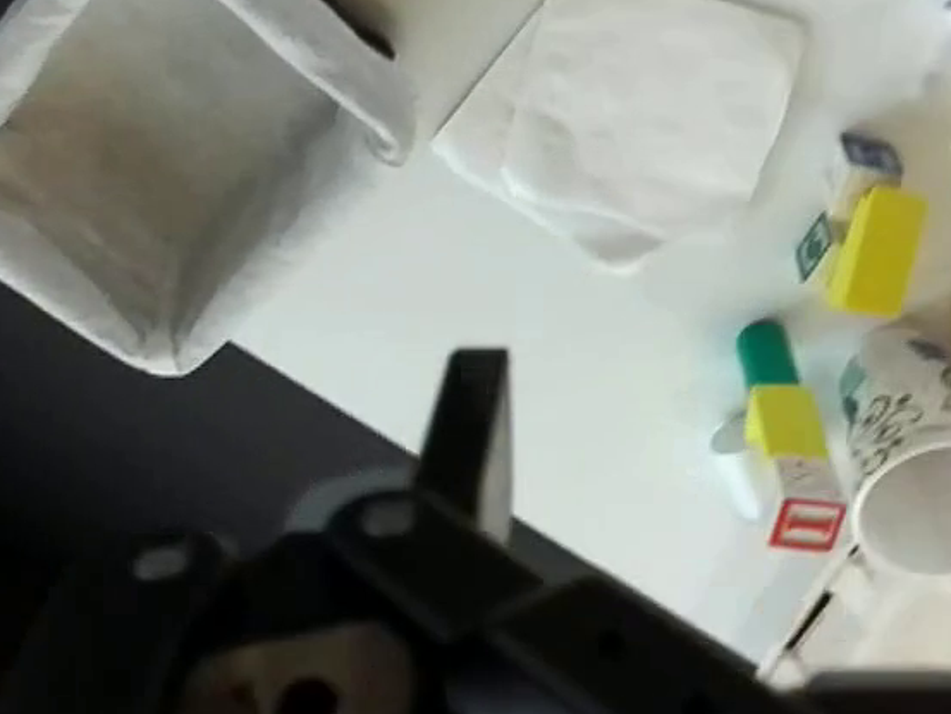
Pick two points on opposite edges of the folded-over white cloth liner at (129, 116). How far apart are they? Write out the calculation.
Real size ≈ 14.5 cm
Opposite edges: (14, 10), (287, 263)
Apparent size = √((287 - 14)² + (263 - 10)²) = 372 px
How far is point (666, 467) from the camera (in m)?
0.730
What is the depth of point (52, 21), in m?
0.488
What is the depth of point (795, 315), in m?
0.675
